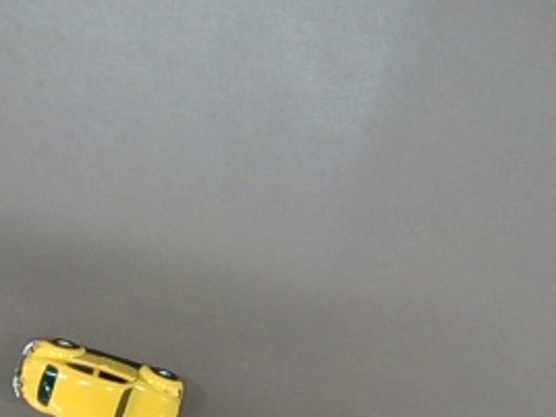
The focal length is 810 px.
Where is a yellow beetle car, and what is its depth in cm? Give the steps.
Pixel: (106, 393)
Endpoints: (19, 366), (178, 414)
Size in the image = sqrt((178 - 19)^2 + (414 - 366)^2) = 166 px
Physical size: about 10.8 cm
Distance from the camera = focal length * physical size / size in the image = 810 * 10.8 / 166 = 52.7 cm
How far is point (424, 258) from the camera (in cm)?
53.7
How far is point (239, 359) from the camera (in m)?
0.54
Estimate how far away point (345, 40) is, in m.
0.52
